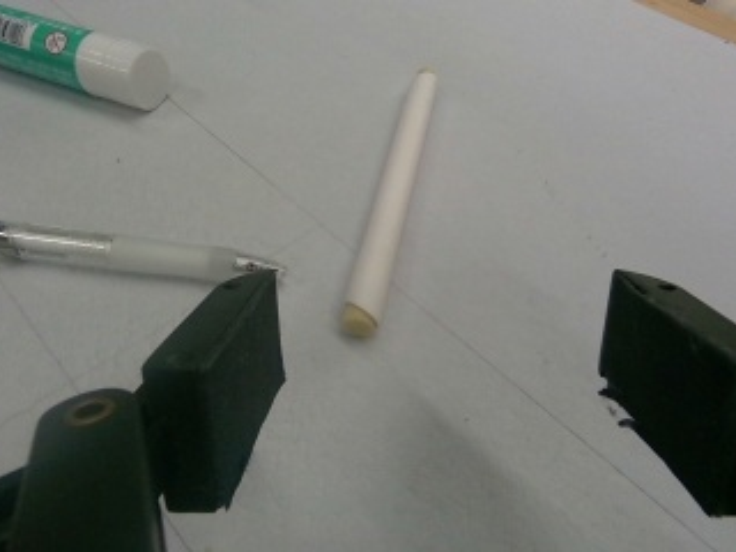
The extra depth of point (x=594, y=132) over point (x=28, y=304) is 7.5 centimeters.
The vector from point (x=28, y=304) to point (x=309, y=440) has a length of 9.8 centimeters.
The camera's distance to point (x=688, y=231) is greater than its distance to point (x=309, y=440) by 6.0 centimeters.
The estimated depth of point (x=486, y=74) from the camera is 25.9 centimeters.
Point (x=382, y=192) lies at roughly 19.0 centimeters from the camera.
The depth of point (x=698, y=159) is 22.9 centimeters.
